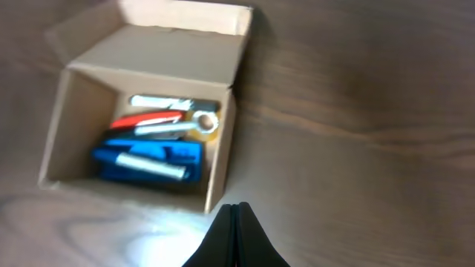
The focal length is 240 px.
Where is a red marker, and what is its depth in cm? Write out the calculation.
Position in the image: (167, 116)
Edges: (113, 122), (184, 115)
Size in the image = √((184 − 113)² + (122 − 115)²) = 71 px
Physical size ≈ 10.3 cm
Depth = focal length × physical size / size in the image = 240 × 10.3 / 71 = 34.8 cm
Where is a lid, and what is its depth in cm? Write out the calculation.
Position in the image: (188, 48)
Edges: (60, 25), (243, 47)
Size in the image = √((243 − 60)² + (47 − 25)²) = 184 px
Physical size ≈ 21.4 cm
Depth = focal length × physical size / size in the image = 240 × 21.4 / 184 = 27.9 cm
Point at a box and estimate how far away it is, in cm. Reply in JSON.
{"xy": [139, 47], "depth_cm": 30.8}
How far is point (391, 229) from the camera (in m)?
0.319
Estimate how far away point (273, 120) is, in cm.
34.6
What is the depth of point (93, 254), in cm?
34.8
